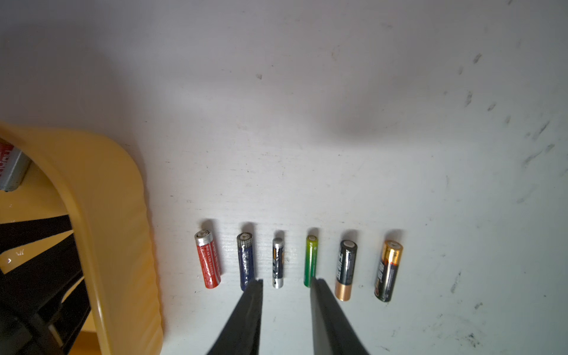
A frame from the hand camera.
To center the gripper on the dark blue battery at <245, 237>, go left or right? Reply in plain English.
To center on the dark blue battery at <245, 237>, the arm must translate left.
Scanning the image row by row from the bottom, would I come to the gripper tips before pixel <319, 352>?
No.
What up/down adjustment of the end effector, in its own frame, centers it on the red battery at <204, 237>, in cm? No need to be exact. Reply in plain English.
For the arm to point straight at the red battery at <204, 237>, its up/down shift in gripper coordinates is 3 centimeters down.
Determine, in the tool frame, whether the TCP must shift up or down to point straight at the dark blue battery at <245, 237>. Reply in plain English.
To aim directly at the dark blue battery at <245, 237>, the end effector must shift, in its own frame, down.
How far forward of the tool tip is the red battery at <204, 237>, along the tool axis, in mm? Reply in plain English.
The approach depth from the fingertips to the red battery at <204, 237> is about 62 millimeters.
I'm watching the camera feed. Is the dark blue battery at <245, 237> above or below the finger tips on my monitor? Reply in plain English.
In the 2D image, the dark blue battery at <245, 237> is above the finger tips.
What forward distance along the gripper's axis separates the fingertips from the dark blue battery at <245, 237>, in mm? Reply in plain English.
In the pointing direction, the distance still to close between the jaws and the dark blue battery at <245, 237> is 64 millimeters.
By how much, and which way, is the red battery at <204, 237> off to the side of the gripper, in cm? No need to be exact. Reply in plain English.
To be in line with the red battery at <204, 237>, the fingertips should slide 7 centimeters to the left.
